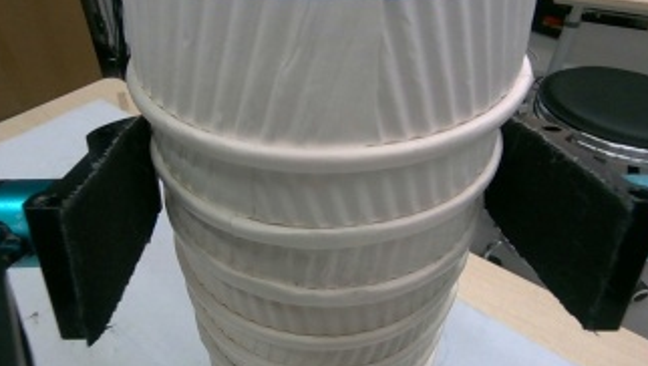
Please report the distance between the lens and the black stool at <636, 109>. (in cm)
88.4 cm
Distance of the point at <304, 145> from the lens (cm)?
6.2 cm
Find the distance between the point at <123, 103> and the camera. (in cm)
64.9 cm
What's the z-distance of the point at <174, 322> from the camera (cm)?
36.9 cm
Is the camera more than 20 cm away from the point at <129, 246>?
no
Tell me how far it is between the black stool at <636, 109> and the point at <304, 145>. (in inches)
40.5 in
